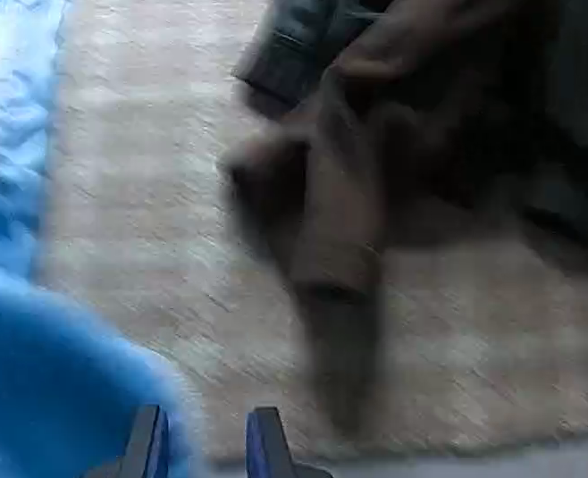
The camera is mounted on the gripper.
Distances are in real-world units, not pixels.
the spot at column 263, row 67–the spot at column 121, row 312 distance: 11.6 centimetres
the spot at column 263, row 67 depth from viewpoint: 22.3 centimetres
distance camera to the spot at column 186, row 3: 25.5 centimetres
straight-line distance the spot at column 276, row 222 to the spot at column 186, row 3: 13.5 centimetres
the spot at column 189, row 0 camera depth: 25.6 centimetres
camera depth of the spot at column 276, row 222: 19.7 centimetres
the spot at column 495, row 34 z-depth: 19.4 centimetres
